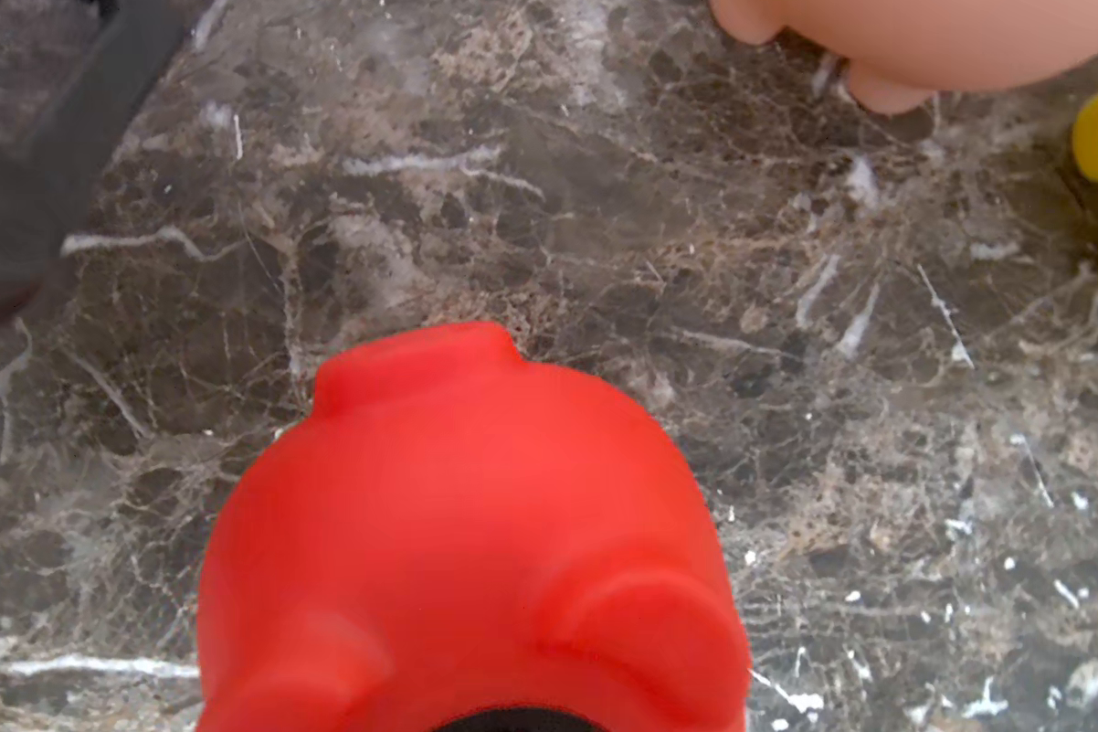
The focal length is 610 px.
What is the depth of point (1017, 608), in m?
0.19
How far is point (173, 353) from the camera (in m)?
0.18
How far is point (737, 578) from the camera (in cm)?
18.9
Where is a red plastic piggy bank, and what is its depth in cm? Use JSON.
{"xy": [467, 583], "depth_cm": 8.1}
